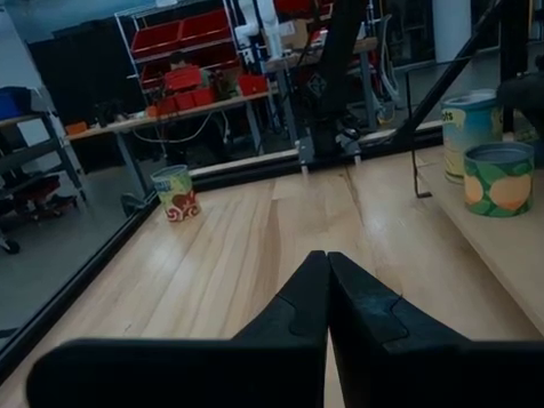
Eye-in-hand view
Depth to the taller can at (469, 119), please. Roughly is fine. It's about 403 mm away.
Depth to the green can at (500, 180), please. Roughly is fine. It's about 336 mm away.
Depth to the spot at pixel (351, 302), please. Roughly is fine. It's about 74 mm away.
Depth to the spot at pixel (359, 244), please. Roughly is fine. It's about 448 mm away.
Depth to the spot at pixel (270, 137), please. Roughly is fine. It's about 3473 mm away.
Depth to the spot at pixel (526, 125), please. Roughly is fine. It's about 403 mm away.
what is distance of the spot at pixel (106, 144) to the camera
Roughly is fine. Close to 4434 mm.
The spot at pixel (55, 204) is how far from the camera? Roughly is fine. Around 3651 mm.
